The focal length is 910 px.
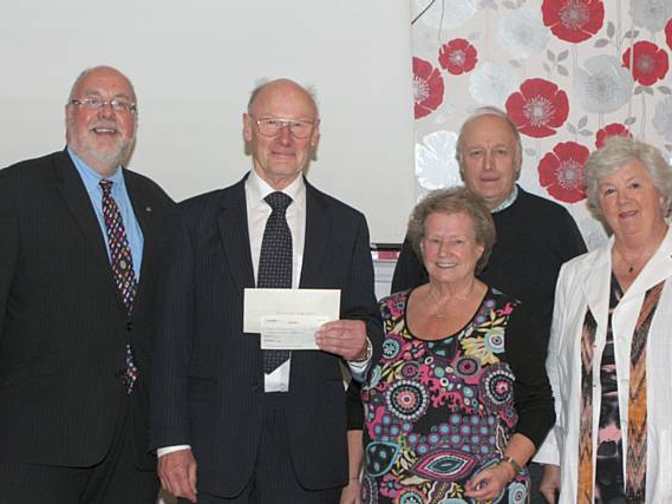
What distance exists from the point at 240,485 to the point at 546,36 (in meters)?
2.57

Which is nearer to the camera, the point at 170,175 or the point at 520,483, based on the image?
the point at 520,483

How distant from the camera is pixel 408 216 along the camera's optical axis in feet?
13.8

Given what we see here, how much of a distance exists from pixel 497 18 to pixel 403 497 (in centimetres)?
236

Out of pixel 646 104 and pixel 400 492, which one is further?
pixel 646 104

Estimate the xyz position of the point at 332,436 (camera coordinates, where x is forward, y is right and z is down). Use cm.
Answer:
(274, -1, 55)

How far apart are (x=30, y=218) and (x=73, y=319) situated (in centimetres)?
34

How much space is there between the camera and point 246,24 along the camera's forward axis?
13.9ft

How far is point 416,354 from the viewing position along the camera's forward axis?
2791mm

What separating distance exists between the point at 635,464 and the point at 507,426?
457mm

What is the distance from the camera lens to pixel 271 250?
2.70 m

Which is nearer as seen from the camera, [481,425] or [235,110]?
[481,425]

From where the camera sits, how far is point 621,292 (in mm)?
2991

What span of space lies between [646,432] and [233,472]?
4.23 feet

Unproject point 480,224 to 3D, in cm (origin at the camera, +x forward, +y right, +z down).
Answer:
(291, 46, -9)

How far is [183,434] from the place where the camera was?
8.60 ft

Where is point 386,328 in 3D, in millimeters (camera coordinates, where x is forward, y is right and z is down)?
(2905, 162, 245)

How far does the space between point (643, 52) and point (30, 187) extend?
9.09 ft

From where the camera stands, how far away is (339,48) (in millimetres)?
4219

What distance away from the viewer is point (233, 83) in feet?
13.9

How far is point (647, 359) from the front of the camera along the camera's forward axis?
9.39 ft
